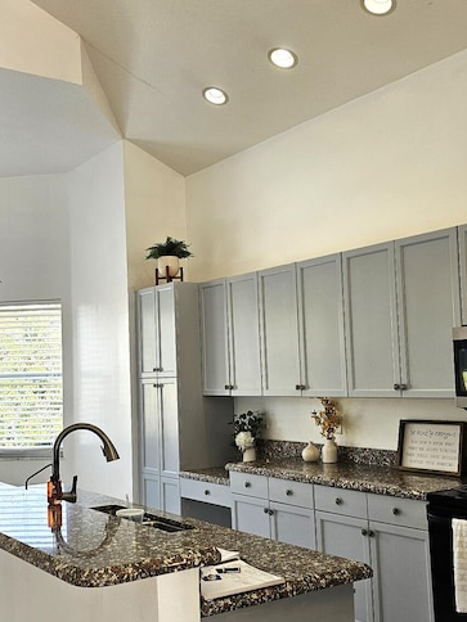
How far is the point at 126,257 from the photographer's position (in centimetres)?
589

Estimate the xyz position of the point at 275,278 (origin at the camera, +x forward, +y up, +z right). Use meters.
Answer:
(4.98, 0.21, 0.28)

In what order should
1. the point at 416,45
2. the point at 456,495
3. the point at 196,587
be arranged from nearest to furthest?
1. the point at 196,587
2. the point at 456,495
3. the point at 416,45

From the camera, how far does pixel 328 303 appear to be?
457 cm

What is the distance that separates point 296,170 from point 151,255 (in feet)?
4.19

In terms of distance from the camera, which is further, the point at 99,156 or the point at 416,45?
the point at 99,156

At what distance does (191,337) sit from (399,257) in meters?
1.92

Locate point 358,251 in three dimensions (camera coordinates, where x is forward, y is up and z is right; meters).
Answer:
(4.37, 0.34, 0.71)

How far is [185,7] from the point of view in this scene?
426 centimetres

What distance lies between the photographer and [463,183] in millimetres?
4215

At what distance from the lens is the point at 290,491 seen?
4395mm

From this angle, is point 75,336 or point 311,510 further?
point 75,336

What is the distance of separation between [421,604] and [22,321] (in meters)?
4.62

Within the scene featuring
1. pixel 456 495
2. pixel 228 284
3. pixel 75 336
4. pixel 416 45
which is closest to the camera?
pixel 456 495

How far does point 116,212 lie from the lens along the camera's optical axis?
6.02m

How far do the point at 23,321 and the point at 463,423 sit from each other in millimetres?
4334

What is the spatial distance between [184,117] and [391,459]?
9.06 ft

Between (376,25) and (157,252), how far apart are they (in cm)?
236

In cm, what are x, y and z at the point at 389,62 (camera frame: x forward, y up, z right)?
(442, 142, 89)

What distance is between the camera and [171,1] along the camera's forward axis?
4.24 m

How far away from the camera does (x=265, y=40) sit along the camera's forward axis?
4.41 meters

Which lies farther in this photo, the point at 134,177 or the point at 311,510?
the point at 134,177

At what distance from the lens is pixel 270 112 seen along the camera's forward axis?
5176 millimetres
